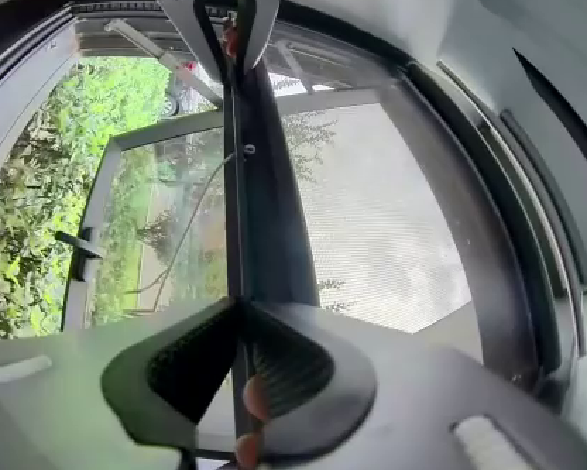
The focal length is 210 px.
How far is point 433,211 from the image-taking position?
416mm

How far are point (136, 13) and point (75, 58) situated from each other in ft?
0.610

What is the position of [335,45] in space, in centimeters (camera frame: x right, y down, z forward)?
(10.6, -37.3, 33.8)

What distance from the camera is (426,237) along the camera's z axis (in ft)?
1.319

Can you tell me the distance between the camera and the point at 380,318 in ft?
1.177

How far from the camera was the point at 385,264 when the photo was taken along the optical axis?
0.384 meters

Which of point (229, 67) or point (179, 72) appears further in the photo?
point (179, 72)

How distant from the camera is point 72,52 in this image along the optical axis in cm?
17.7

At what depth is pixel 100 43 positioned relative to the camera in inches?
8.00

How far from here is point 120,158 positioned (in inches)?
17.19

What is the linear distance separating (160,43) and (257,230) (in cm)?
44.7

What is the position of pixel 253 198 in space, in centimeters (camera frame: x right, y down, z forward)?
(-2.4, -2.2, 12.6)

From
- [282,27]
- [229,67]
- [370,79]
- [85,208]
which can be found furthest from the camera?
[370,79]

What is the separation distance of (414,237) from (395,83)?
381 mm

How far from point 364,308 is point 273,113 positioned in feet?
1.095

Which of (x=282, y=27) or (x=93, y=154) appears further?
(x=93, y=154)

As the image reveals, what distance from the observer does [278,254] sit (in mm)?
124

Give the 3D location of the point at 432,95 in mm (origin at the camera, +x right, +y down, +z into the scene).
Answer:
(333, -293, 398)

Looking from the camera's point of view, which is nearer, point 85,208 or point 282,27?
point 282,27

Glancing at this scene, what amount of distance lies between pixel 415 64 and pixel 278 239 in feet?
2.015

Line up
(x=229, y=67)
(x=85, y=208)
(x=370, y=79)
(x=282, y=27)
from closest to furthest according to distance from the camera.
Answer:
(x=229, y=67) < (x=282, y=27) < (x=85, y=208) < (x=370, y=79)

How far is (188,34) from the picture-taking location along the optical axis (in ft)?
0.372

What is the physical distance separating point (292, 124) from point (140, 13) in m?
0.399
